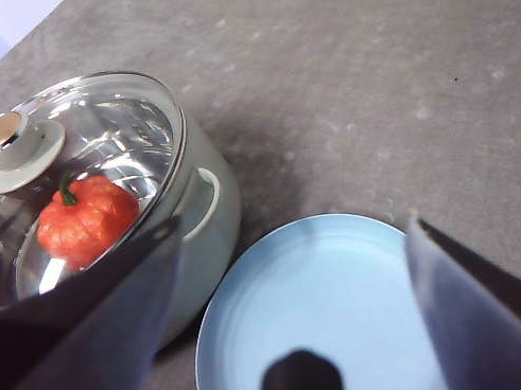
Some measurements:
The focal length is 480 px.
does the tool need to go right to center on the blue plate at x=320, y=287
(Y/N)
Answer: Y
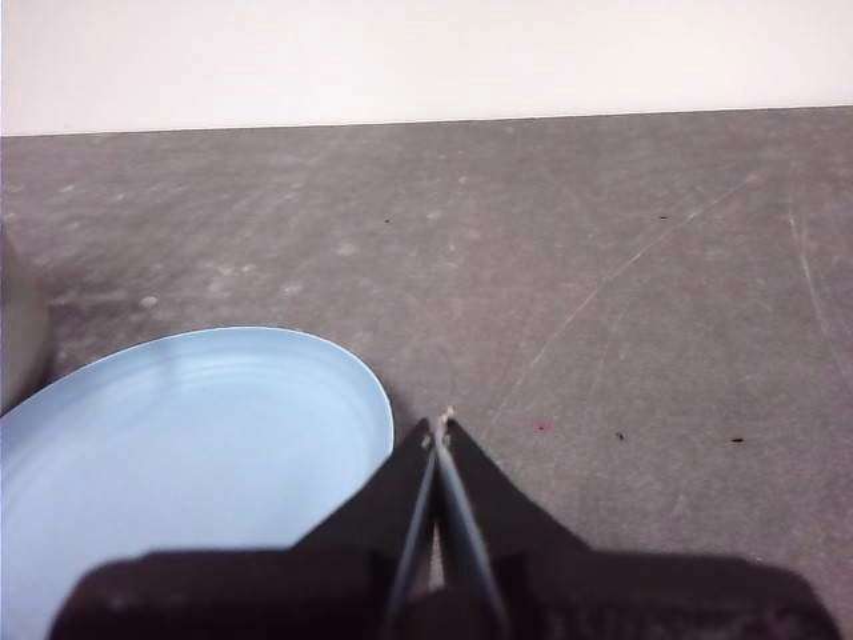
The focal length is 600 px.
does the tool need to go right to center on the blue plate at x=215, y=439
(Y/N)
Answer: N
